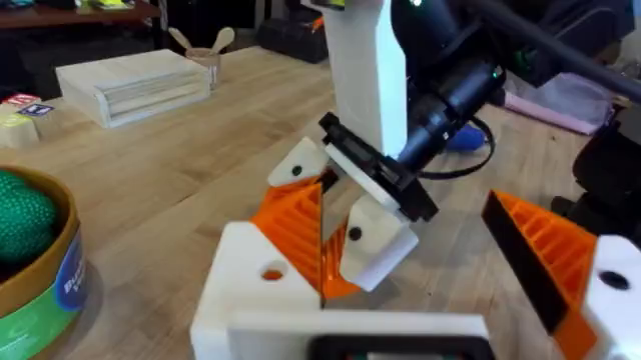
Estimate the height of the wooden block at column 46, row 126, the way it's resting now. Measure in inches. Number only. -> 1.3
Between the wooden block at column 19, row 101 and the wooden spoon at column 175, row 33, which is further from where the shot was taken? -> wooden spoon
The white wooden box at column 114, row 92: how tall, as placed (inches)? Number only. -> 2.2
